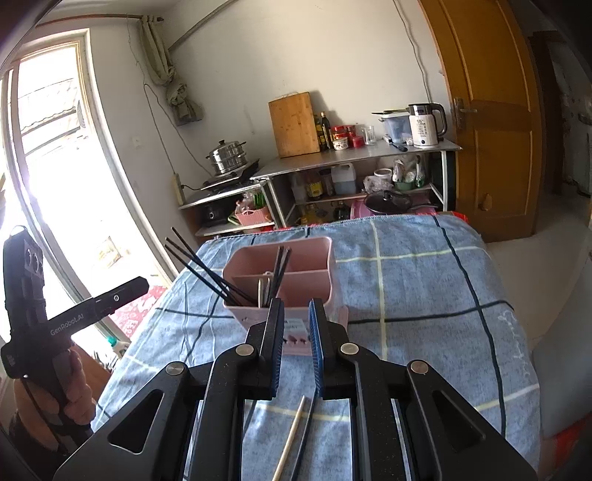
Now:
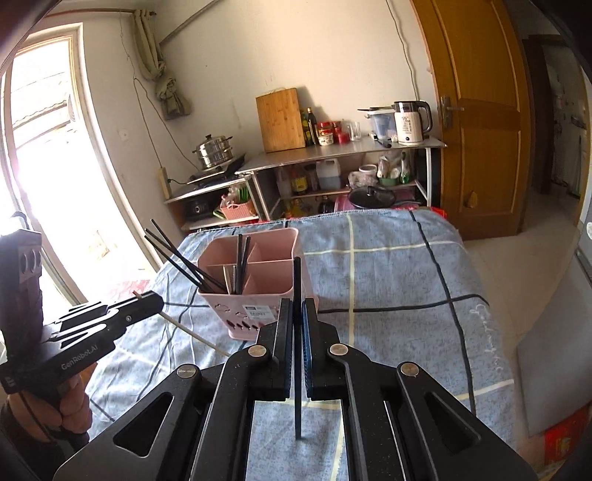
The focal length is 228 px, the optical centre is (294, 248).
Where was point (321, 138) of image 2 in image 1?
[335, 142]
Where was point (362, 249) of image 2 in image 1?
[388, 256]
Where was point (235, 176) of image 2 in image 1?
[250, 181]
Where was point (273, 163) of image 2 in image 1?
[289, 168]
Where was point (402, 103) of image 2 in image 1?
[416, 105]
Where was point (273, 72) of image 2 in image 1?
[286, 77]
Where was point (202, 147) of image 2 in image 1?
[216, 152]
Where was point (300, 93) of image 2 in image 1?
[314, 97]
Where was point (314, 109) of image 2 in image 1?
[327, 113]
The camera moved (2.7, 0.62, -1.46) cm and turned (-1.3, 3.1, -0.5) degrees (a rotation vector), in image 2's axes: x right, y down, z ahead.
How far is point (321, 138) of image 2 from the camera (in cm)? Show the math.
Same point in image 1: (335, 142)
Lens distortion: too large to triangulate
Depth by eye ~ 134.1 cm
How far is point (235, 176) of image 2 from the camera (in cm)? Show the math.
Same point in image 1: (250, 181)
Lens distortion: small
Corrected for the turn = (250, 181) rotated by (1.3, -3.1, 0.5) degrees = (237, 174)
Disparity in x = 237 - 235 = 2 px, too small to triangulate
Depth by eye ~ 134.0 cm
